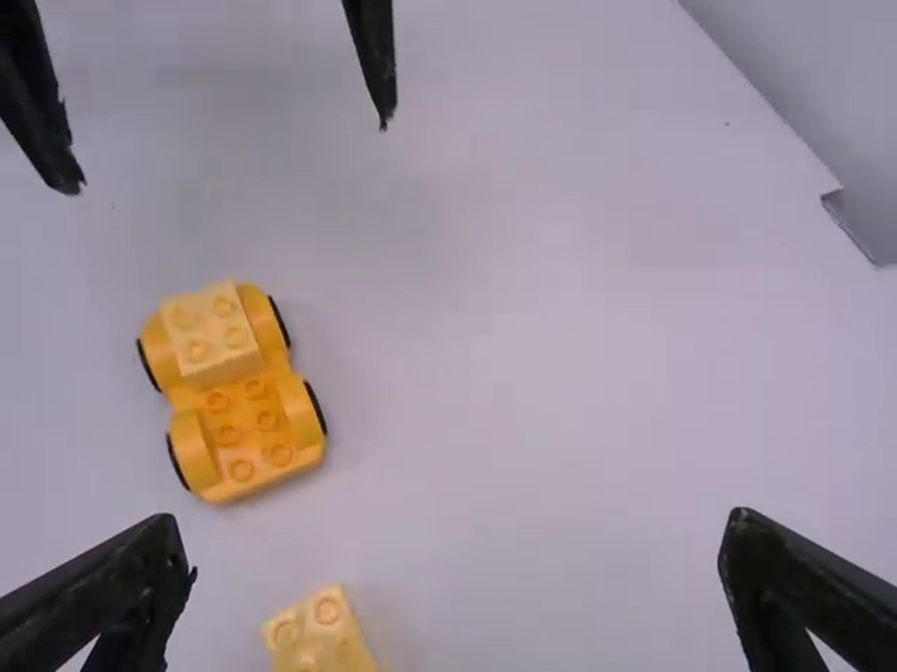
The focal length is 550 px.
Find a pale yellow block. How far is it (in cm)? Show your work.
Pixel: (206, 322)
Endpoints: (196, 291), (228, 383)
Size in pixels = √((228 - 196)² + (383 - 291)²) = 97 px
Physical size ≈ 4.1 cm
Depth = focal length · physical size / size in pixels = 550 · 4.1 / 97 = 23.2 cm
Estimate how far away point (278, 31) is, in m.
0.38
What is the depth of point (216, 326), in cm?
22.6
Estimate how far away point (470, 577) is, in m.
0.23
